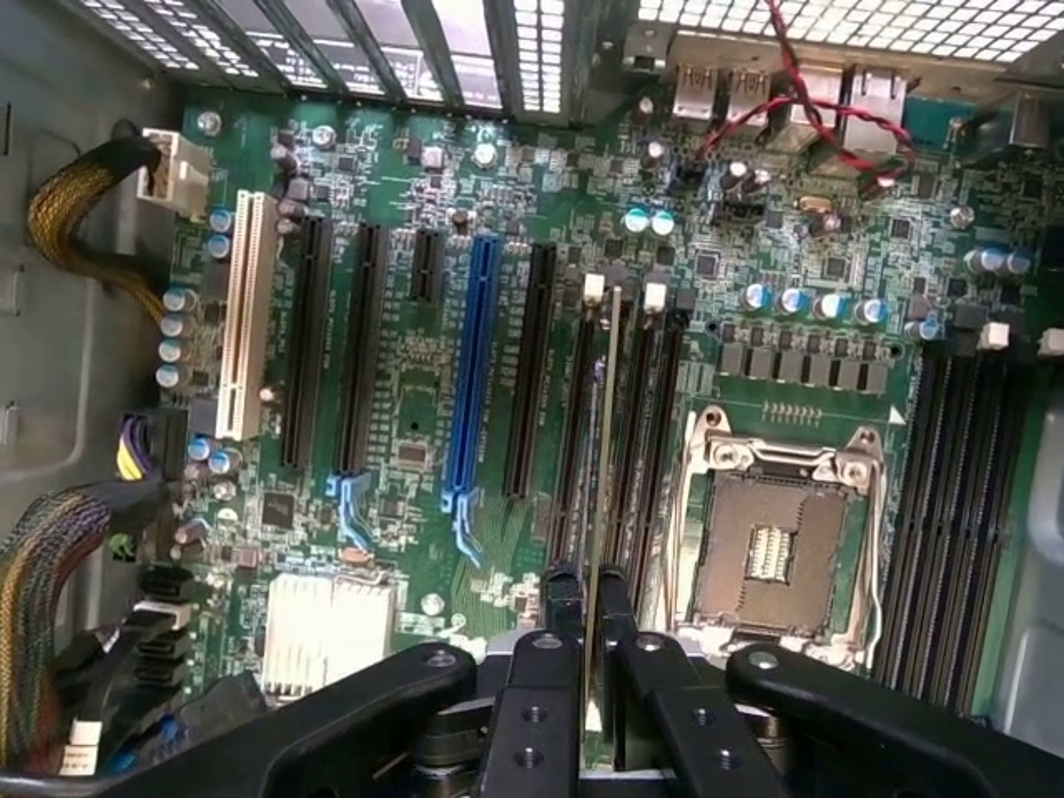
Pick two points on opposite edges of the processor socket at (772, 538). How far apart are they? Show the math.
True size ≈ 7.8 cm
Opposite edges: (668, 525), (877, 552)
Size in the image = √((877 - 668)² + (552 - 525)²) = 211 px
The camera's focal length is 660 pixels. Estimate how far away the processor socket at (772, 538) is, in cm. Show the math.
Depth = focal length × true size / size in the image = 660 × 7.8 / 211 = 24.4 cm
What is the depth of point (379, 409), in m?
0.241
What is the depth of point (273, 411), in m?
0.241
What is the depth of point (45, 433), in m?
0.200
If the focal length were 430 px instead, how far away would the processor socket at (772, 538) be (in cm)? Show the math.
Depth = focal length × true size / size in the image = 430 × 7.8 / 211 = 15.9 cm
